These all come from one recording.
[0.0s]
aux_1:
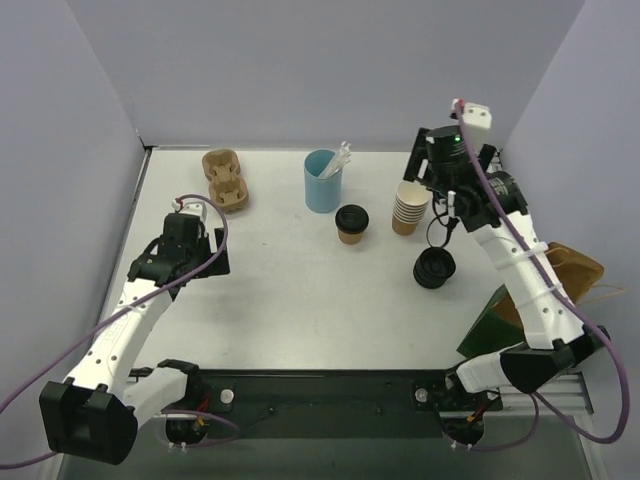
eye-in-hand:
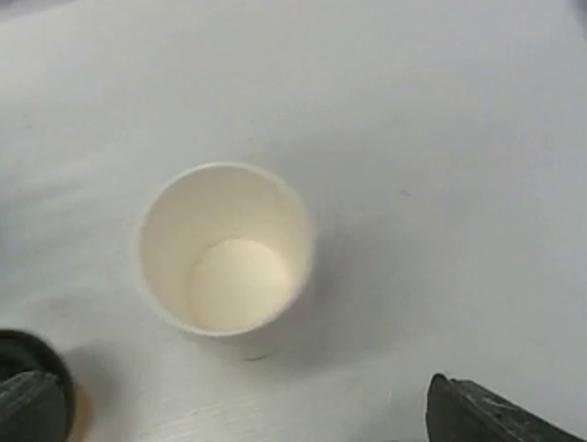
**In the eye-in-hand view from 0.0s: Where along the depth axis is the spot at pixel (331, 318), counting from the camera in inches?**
The spot at pixel (331, 318) sits about 19.8 in away.

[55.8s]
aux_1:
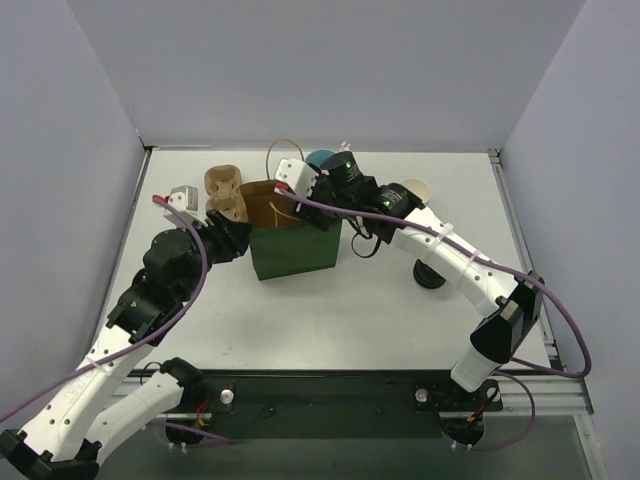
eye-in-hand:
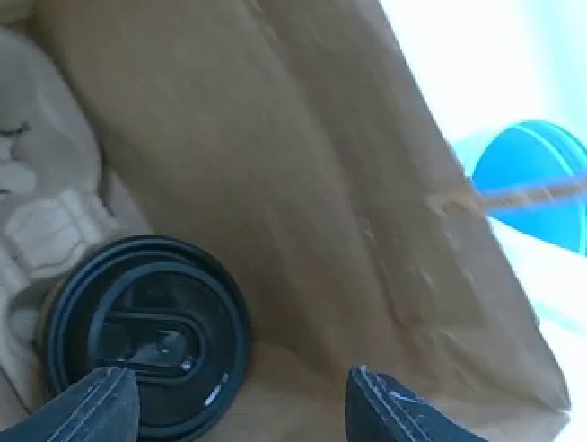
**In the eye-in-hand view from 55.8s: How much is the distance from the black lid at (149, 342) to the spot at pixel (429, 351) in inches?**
About 4.4 in apart.

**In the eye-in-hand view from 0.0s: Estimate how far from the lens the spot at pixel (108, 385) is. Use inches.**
Estimated at 19.1 in.

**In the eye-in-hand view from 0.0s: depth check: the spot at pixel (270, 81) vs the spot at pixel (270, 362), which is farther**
The spot at pixel (270, 81), by depth.

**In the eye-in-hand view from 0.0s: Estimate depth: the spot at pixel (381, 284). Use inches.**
Somewhere near 20.2 in.

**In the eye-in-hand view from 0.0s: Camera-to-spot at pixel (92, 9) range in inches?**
About 23.4 in.

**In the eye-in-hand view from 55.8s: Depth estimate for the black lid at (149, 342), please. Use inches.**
Roughly 10.9 in from the viewpoint.

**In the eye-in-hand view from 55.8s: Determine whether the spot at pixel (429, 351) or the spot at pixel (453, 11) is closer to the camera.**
Pretty sure it's the spot at pixel (429, 351).

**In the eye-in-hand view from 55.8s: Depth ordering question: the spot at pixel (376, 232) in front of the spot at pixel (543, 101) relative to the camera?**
yes

